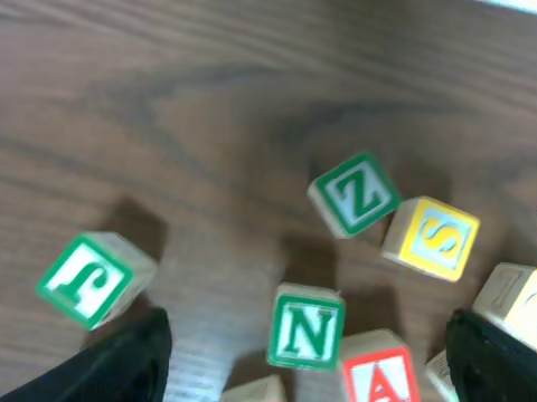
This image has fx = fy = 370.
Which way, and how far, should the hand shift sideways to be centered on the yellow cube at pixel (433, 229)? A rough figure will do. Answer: Right by 6 centimeters.
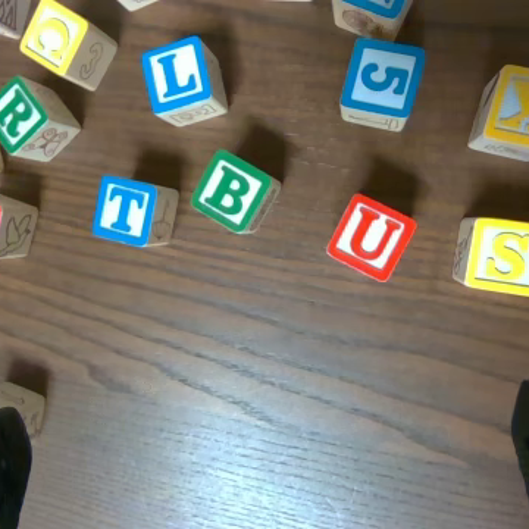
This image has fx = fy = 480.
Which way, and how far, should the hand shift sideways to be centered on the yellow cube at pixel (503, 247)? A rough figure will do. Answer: Right by 10 centimeters.
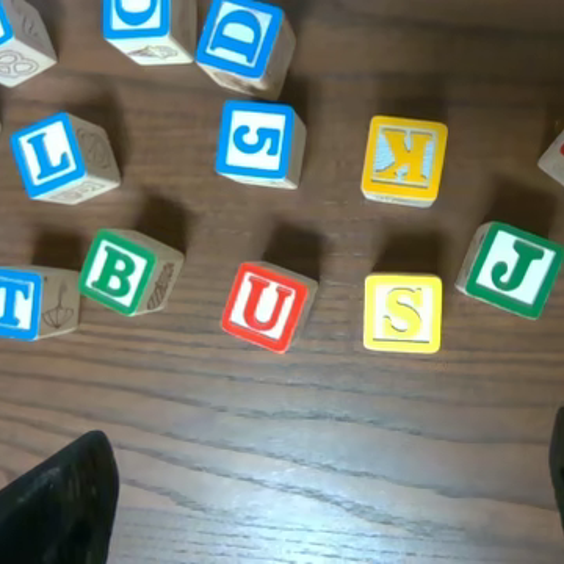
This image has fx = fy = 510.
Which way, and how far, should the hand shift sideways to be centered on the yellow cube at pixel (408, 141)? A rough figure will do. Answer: Right by 3 centimeters.
